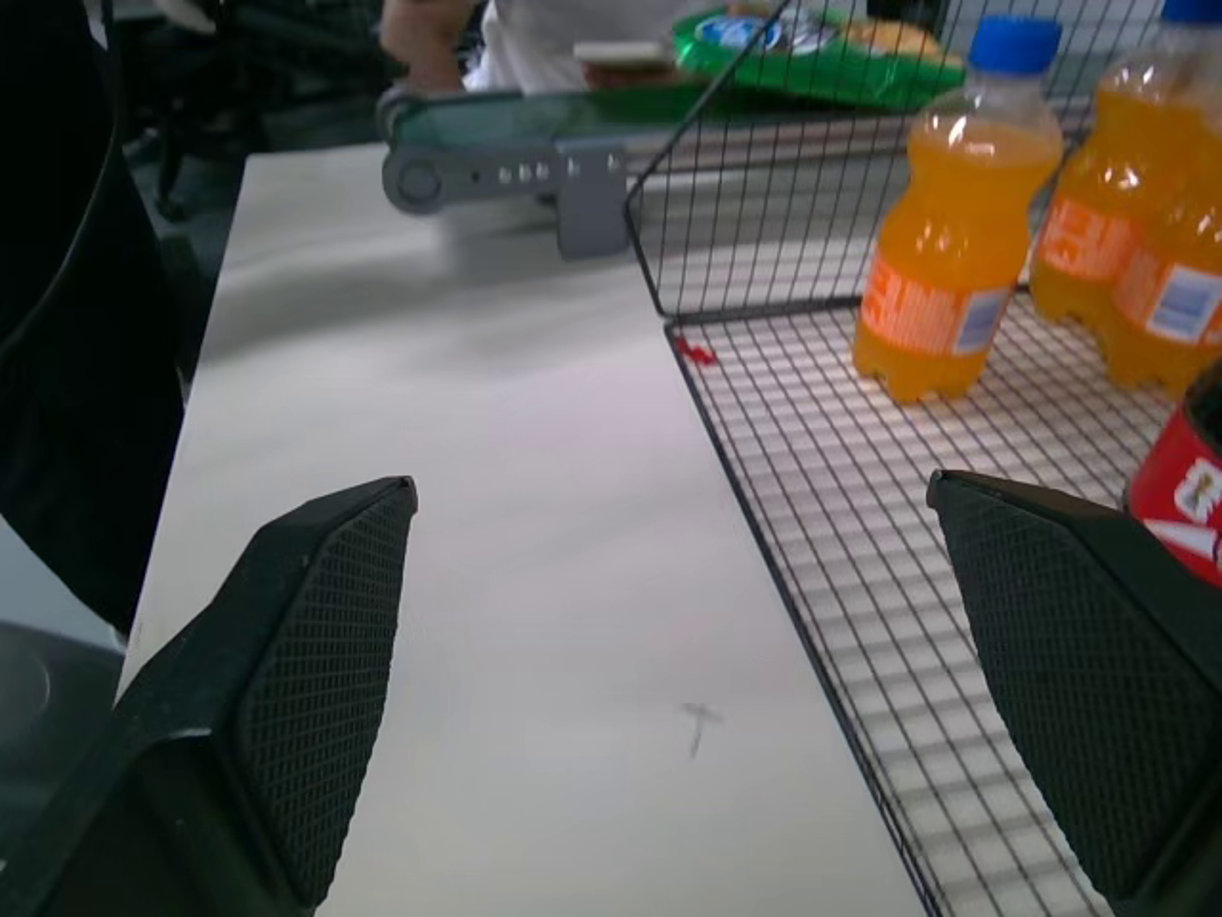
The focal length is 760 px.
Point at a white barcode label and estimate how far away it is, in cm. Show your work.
Pixel: (986, 306)
Endpoints: (966, 354), (992, 290)
Apparent size = √((992 − 966)² + (354 − 290)²) = 69 px
Actual size ≈ 3.1 cm
Distance = focal length × actual size / apparent size = 760 × 3.1 / 69 = 34.1 cm
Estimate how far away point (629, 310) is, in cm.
42.7
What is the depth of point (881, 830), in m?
0.218
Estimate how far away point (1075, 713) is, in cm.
7.3
